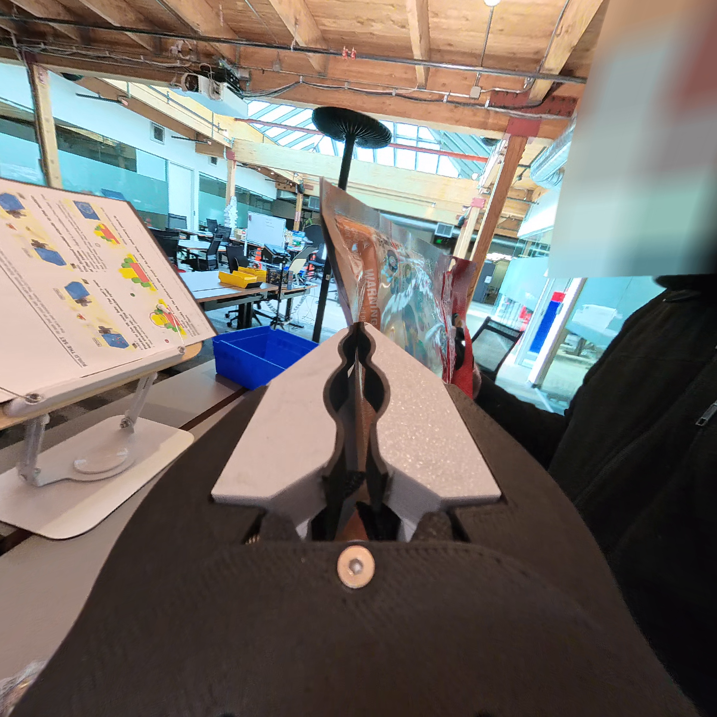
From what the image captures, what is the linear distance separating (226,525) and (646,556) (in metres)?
0.340

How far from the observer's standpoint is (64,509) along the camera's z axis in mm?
382

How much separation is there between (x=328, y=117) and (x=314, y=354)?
1.724 meters

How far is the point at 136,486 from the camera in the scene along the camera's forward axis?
17.02 inches

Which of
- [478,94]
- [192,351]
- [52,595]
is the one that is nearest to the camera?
[52,595]

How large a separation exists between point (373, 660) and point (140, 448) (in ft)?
1.952

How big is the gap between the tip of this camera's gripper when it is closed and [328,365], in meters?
0.052

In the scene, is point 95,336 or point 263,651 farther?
point 95,336

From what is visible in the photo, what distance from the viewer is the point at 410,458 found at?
0.072 m

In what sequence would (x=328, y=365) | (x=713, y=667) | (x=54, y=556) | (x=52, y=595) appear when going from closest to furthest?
(x=328, y=365) < (x=713, y=667) < (x=52, y=595) < (x=54, y=556)

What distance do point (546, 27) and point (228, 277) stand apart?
3.617 m

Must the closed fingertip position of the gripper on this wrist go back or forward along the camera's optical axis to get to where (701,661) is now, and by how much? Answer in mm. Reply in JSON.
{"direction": "forward", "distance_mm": 49}

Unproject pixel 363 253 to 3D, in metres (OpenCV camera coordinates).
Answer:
(0.003, -0.054, 0.154)

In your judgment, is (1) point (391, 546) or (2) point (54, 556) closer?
(1) point (391, 546)

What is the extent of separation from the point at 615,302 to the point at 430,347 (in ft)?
12.702

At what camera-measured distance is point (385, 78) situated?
11.832ft

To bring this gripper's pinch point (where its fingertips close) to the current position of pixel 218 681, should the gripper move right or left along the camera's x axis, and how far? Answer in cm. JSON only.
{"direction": "left", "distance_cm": 1.8}

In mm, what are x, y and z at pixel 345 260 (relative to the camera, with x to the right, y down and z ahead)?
(-6, -47, 144)

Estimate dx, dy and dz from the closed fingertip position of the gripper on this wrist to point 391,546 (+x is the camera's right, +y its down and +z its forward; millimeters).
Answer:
(6, 48, -100)

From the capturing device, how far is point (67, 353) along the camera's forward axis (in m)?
0.359

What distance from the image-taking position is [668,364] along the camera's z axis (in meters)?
0.299

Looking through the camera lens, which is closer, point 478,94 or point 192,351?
point 192,351

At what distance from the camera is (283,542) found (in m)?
0.053

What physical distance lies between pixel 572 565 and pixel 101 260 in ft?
2.013

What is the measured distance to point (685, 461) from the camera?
24.2 centimetres

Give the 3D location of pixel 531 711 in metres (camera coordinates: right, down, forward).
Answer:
(0.021, 0.043, 0.036)

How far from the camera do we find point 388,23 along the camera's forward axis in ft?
9.940
